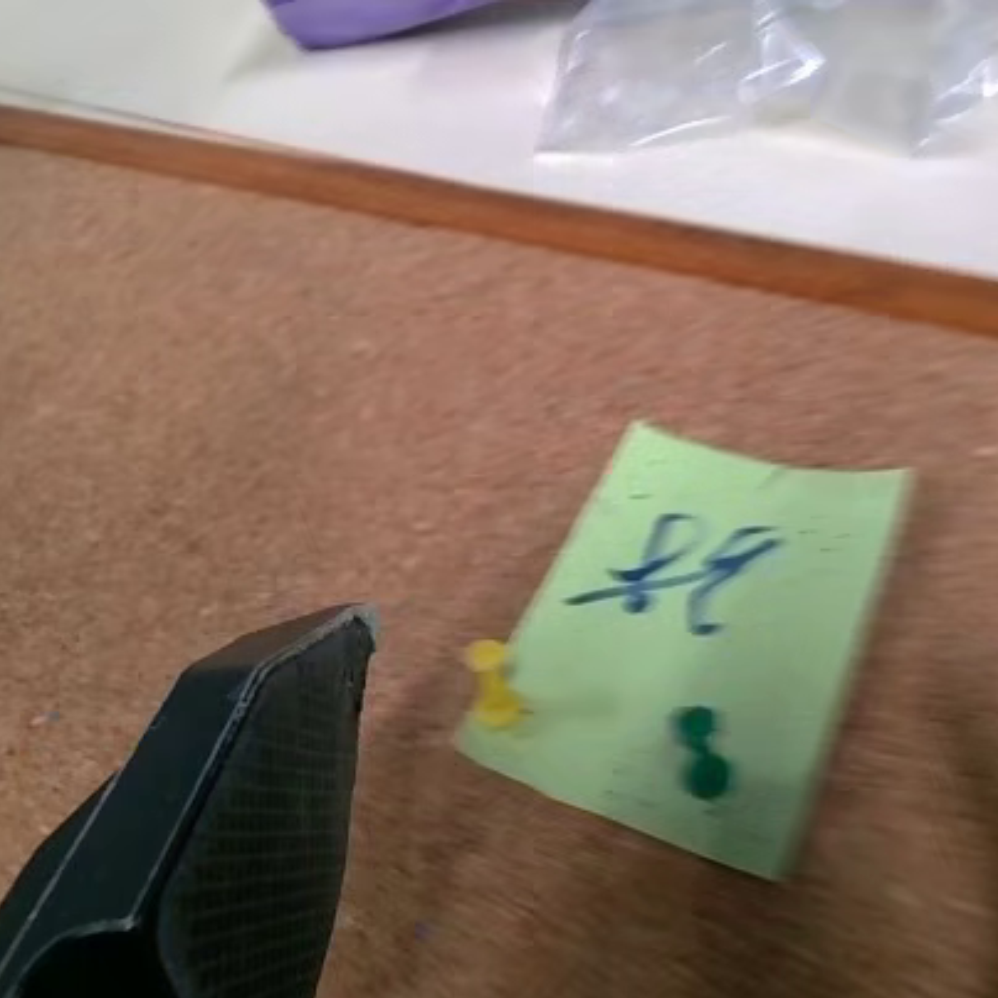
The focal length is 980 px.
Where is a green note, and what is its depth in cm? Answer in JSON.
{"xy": [715, 579], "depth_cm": 15.9}
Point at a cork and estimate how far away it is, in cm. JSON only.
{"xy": [149, 418], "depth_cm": 20.1}
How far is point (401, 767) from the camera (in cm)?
14.1
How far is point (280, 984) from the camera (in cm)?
7.5
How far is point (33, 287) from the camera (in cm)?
24.2
